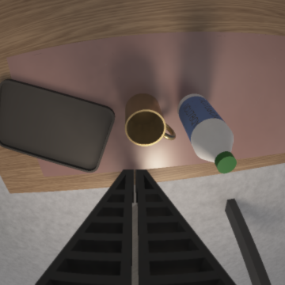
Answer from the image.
1. Is the tray at 52,125 positioned to the left or right of the gripper in this frame?
left
2. Is the bottle at 207,132 positioned to the left or right of the gripper in this frame?
right
3. Is the mug at 145,122 positioned to the left or right of the gripper in this frame?
right
4. Tell me whether the jaws would still fall short of the mug at 145,122 once pushed 140mm along their axis. Write 1 for yes and 0 for no.
1
